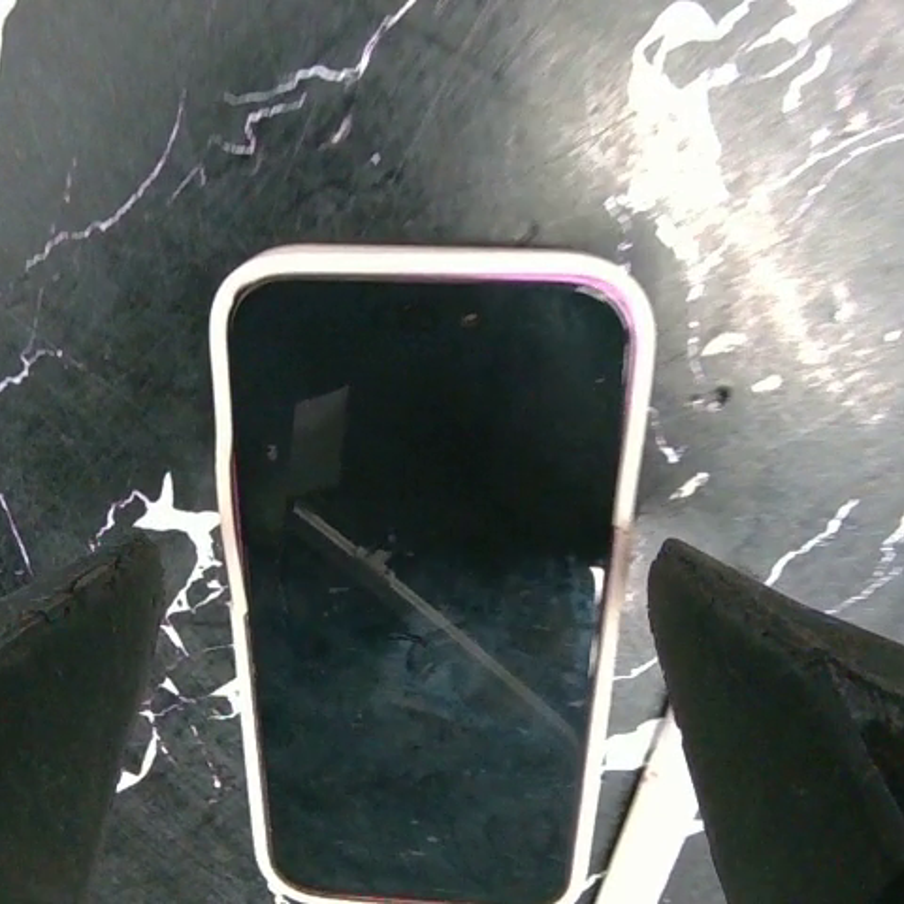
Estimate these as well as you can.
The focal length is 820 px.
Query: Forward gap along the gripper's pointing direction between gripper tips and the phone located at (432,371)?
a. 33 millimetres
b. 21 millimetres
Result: b.
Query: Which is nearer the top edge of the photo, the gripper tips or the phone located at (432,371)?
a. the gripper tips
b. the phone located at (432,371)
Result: b.
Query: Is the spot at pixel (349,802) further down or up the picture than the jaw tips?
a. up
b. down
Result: b.
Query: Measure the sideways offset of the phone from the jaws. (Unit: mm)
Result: Right: 5 millimetres
